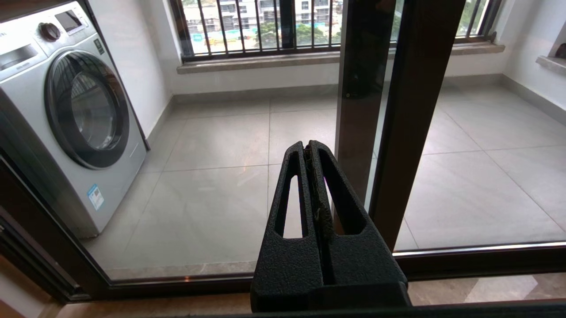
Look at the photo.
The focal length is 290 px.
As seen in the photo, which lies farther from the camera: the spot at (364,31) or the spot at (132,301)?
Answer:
The spot at (132,301).
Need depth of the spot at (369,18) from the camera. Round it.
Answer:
44 cm.
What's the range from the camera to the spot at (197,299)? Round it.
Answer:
98 cm.
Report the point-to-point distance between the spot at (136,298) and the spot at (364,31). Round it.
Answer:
112 cm.
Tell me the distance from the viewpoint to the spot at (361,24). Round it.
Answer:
44 cm.
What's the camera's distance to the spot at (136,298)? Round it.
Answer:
101 cm.
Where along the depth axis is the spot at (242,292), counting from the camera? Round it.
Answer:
98 cm.
